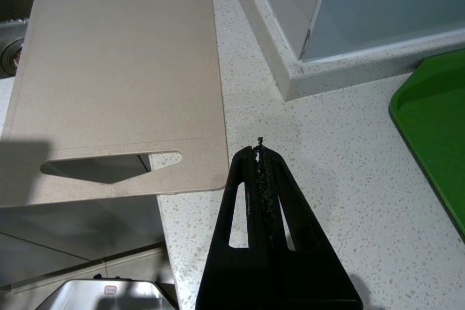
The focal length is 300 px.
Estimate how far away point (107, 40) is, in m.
0.381
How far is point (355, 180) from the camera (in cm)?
32.5
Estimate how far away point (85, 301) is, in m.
0.843
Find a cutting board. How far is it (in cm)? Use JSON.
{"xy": [114, 91], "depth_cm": 35.2}
